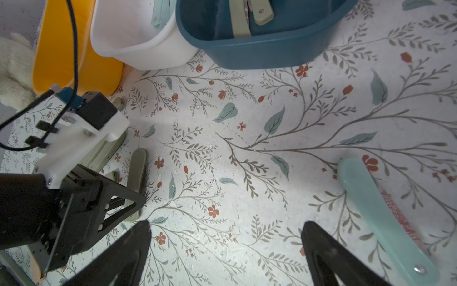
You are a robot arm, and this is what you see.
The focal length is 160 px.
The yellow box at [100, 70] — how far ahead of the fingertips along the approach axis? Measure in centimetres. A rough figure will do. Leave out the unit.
21
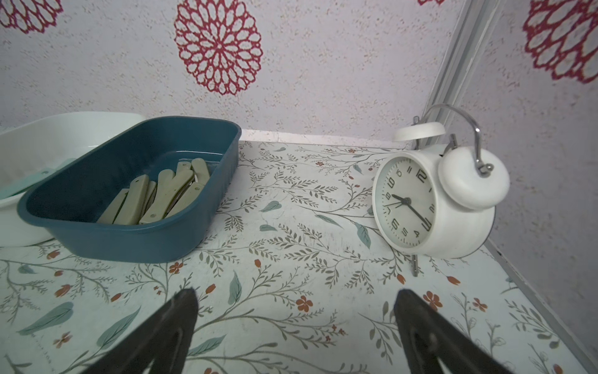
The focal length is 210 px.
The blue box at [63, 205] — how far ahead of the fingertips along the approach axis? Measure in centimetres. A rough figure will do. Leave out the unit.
12
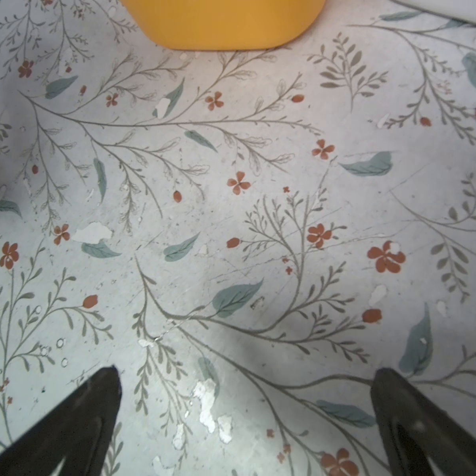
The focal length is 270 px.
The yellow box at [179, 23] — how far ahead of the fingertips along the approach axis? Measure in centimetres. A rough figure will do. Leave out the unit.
15
